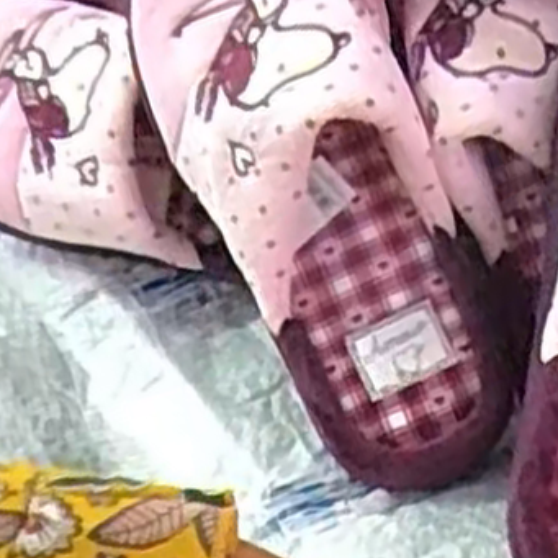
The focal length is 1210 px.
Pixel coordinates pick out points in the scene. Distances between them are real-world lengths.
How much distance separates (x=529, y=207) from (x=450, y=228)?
3.6 centimetres

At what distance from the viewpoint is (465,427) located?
43.8 centimetres

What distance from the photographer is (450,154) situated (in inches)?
16.66

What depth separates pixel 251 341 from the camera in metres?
0.513

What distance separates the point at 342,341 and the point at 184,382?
75 millimetres

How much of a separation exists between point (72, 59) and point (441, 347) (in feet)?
0.667

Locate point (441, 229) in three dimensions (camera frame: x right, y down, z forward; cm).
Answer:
(6.1, -1.8, 45.0)

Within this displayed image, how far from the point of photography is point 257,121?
41.8 cm

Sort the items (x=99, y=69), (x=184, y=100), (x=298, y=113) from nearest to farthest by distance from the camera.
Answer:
1. (x=298, y=113)
2. (x=184, y=100)
3. (x=99, y=69)

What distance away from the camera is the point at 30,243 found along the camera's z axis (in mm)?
557

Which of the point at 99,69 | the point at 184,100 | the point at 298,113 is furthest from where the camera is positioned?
the point at 99,69

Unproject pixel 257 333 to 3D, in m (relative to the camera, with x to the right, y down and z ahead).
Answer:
(-0.009, 0.023, 0.517)

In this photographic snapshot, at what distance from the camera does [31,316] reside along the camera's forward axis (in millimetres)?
557

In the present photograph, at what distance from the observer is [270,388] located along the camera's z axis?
0.490 m

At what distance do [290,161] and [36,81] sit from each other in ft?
0.525

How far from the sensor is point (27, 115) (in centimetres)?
52.6

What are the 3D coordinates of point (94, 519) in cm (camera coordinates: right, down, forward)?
(-4.3, 5.6, 28.8)

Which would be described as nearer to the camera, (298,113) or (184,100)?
(298,113)

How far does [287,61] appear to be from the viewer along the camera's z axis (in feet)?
1.366

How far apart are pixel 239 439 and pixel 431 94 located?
151 mm

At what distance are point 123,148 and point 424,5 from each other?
135 mm

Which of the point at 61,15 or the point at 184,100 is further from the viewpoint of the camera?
the point at 61,15

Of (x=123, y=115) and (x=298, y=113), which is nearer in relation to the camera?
(x=298, y=113)
